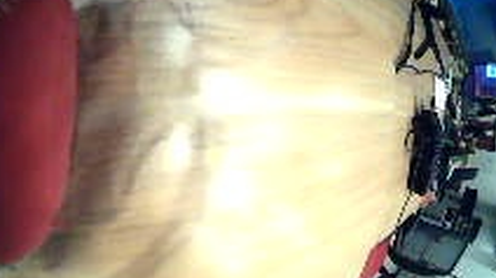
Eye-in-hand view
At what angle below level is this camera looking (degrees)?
67
